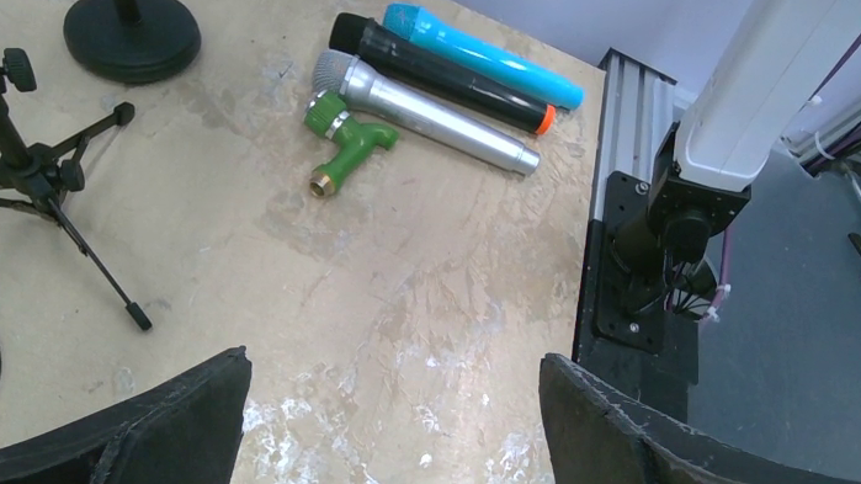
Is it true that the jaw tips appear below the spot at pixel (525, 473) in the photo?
No

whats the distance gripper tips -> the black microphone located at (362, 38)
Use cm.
44.3 centimetres

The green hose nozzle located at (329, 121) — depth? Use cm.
47.2 centimetres

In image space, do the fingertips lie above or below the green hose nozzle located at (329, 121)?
Below

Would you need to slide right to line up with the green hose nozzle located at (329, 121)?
No

